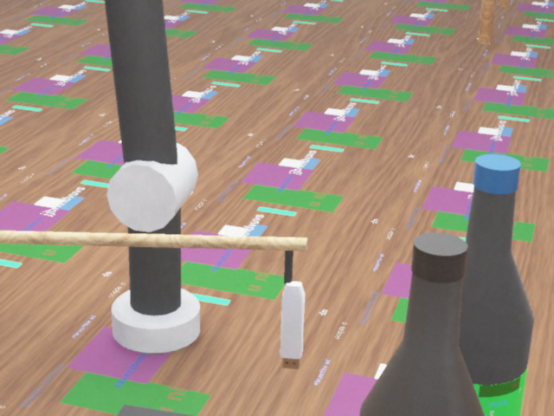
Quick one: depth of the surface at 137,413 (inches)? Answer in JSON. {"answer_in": 35.4}
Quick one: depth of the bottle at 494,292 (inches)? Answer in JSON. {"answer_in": 28.2}
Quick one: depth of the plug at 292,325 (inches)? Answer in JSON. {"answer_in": 19.4}
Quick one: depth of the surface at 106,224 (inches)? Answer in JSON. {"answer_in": 51.8}
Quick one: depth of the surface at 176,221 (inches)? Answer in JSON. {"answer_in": 39.9}
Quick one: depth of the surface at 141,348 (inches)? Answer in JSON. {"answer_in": 40.7}
